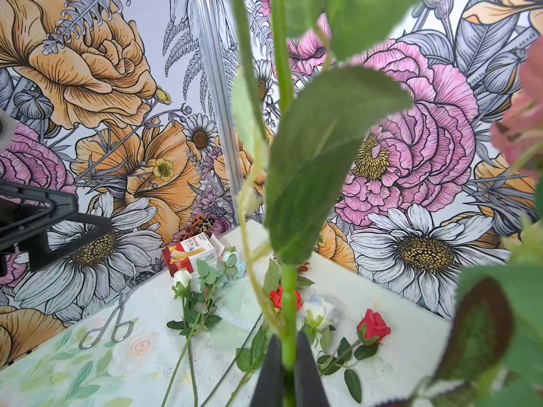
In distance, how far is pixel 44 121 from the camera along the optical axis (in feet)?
1.609

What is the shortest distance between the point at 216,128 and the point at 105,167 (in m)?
0.311

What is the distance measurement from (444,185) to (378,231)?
17.2cm

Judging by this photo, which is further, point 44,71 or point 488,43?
point 44,71

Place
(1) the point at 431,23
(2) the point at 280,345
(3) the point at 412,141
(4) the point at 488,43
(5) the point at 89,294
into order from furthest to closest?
(5) the point at 89,294, (3) the point at 412,141, (1) the point at 431,23, (4) the point at 488,43, (2) the point at 280,345

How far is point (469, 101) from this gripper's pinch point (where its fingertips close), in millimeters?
431

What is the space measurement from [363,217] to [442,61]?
312mm

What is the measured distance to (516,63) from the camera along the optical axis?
29.0 centimetres

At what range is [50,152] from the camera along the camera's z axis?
507 mm

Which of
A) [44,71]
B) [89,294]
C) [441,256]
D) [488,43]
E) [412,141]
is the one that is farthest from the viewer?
[89,294]

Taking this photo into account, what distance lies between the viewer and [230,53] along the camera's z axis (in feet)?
2.108

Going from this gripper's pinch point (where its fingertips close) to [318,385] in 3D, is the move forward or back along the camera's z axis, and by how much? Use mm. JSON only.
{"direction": "back", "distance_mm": 28}

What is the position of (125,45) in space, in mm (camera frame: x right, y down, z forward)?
(-319, -325, 541)

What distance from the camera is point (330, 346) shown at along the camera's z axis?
1.458 ft

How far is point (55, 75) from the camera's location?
48.2 cm

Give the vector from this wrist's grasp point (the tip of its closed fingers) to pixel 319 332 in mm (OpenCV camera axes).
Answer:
(93, 193, 360)

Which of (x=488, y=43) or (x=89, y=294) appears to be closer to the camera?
(x=488, y=43)

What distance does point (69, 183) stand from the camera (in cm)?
54.1

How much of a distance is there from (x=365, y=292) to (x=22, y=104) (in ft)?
2.630

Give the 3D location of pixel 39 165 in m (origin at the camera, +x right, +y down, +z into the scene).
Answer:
(-0.470, -0.072, 0.502)

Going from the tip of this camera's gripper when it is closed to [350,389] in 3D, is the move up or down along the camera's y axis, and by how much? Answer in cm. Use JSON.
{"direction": "down", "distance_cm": 24.9}

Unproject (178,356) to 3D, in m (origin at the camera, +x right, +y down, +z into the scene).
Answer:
(-0.186, 0.290, 0.464)

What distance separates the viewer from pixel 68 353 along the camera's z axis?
50.0 centimetres

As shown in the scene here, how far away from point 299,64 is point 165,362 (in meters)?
0.643

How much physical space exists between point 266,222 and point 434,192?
0.458 meters

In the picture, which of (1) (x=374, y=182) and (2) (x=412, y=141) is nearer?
(2) (x=412, y=141)

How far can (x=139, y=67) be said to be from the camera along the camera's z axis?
56.9cm
